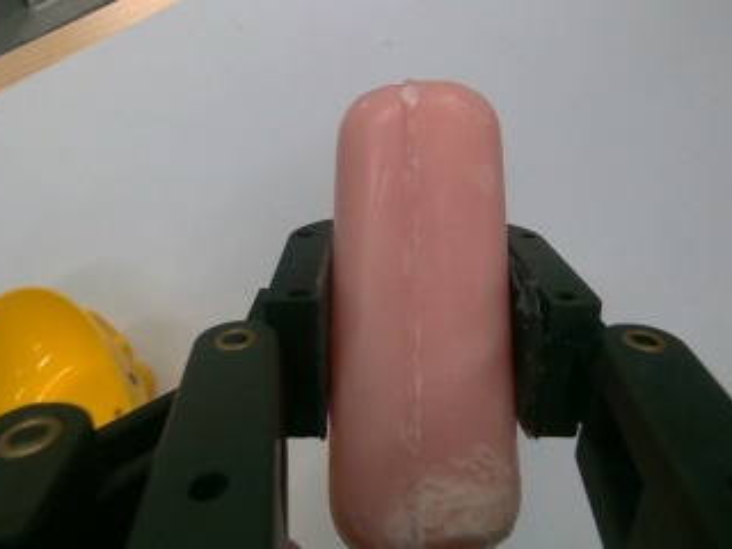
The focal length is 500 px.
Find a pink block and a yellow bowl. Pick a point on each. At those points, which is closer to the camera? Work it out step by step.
Pink block: at (424, 490), depth ≈ 7.0 cm
Yellow bowl: at (37, 351), depth ≈ 20.1 cm
Depths: 7.0 < 20.1
Answer: pink block
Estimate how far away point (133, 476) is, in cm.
6.3
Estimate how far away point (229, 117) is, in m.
0.298
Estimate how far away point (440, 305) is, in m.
0.075
